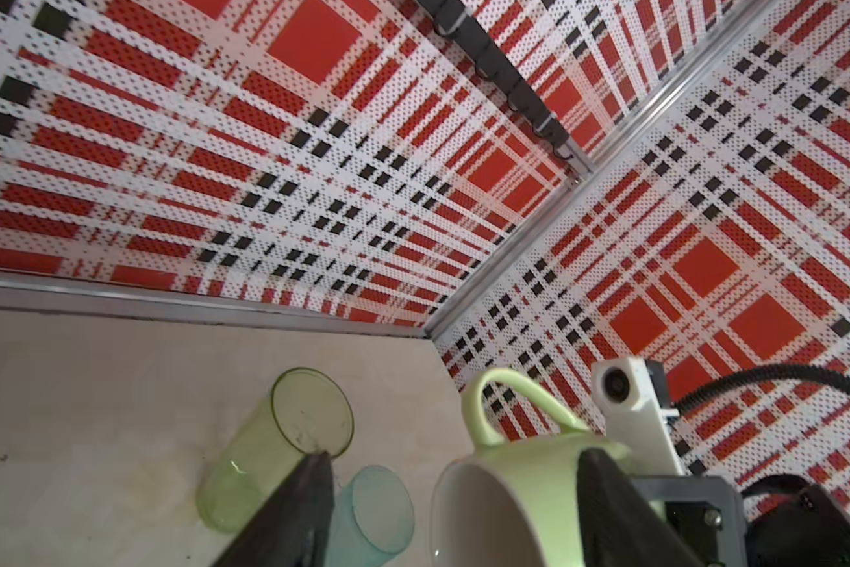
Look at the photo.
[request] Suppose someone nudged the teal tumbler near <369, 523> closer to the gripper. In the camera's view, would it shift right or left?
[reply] right
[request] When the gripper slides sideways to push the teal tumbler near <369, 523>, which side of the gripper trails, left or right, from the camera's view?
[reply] right
